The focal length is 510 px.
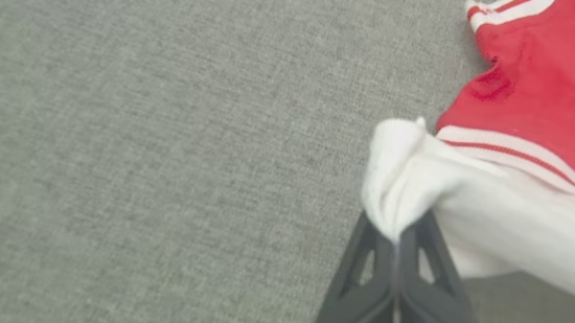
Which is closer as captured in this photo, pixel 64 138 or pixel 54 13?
pixel 64 138

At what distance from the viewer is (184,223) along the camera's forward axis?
6.06 inches

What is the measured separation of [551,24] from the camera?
216mm

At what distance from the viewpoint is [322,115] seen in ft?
0.584

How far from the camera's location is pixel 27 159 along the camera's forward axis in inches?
6.50

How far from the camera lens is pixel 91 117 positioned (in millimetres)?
175

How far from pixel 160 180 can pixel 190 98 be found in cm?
3.2

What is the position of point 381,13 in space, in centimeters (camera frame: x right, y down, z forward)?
(3.8, -6.3, 21.4)

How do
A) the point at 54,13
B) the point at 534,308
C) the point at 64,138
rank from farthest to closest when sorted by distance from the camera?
the point at 54,13
the point at 64,138
the point at 534,308

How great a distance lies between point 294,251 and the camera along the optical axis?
15.0cm

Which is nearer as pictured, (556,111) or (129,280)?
(129,280)

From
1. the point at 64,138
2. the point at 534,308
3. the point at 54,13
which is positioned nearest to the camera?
the point at 534,308

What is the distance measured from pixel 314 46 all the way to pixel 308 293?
0.097 meters

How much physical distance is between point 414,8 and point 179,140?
0.115 meters

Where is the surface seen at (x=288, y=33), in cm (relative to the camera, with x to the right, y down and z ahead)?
(0.1, -4.9, 20.2)

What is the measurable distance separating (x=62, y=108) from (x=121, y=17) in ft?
0.149

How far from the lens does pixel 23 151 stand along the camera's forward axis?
0.167 meters

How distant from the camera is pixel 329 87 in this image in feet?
0.609

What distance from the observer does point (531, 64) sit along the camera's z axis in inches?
7.78

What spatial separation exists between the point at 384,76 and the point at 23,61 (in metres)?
0.118

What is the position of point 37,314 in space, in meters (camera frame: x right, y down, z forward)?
(-0.060, 0.037, 0.141)

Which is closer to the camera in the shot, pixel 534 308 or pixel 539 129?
pixel 534 308
